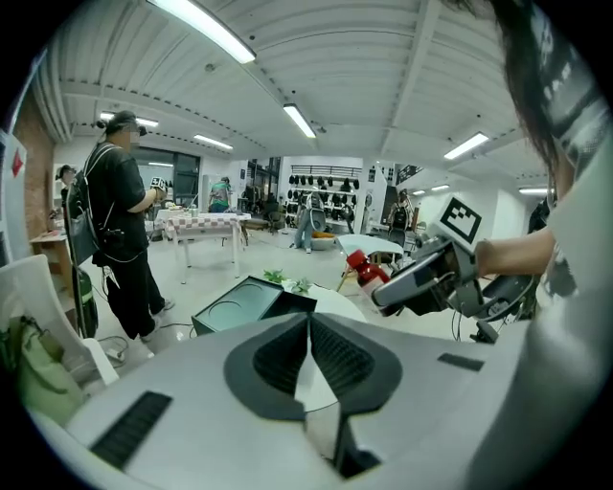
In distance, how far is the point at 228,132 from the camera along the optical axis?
294.6 cm

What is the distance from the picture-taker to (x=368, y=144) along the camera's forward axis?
3174mm

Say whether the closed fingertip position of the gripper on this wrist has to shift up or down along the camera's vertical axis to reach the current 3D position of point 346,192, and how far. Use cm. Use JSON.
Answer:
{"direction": "up", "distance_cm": 137.4}

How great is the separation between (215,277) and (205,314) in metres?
1.708

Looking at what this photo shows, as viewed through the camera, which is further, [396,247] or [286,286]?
[396,247]

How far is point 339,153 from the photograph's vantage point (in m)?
3.762

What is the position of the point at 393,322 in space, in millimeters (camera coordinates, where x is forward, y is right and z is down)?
(1239, 876, 816)

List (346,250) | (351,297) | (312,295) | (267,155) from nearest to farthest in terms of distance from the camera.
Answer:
(312,295)
(346,250)
(351,297)
(267,155)

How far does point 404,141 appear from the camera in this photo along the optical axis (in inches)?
97.62

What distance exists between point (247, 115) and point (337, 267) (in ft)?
11.808

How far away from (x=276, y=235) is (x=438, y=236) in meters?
4.007

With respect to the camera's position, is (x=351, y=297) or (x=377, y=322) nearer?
(x=377, y=322)

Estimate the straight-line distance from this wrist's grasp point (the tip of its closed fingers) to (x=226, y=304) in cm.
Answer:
33.2

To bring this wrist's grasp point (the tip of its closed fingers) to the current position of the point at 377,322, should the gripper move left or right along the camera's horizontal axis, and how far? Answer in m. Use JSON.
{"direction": "right", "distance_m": 0.696}

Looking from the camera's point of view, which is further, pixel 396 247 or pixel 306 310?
pixel 396 247

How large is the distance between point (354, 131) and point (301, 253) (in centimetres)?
296.5

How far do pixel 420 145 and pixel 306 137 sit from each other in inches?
111.97

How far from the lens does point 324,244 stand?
10.242 ft

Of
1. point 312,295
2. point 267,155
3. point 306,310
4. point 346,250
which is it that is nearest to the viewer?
point 306,310

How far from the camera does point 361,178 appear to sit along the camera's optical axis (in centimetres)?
367.7

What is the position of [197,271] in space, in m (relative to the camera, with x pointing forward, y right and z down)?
(1.706, -1.524, 0.388)

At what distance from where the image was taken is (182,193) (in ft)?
12.376

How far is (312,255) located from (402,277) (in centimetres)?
270.4

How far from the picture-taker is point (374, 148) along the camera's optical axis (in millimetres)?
3311

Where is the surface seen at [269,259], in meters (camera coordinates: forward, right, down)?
(2.423, -0.651, 0.282)

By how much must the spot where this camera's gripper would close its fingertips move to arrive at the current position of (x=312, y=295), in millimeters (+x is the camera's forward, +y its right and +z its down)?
(435, 13, 150)

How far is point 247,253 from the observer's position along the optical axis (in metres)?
2.589
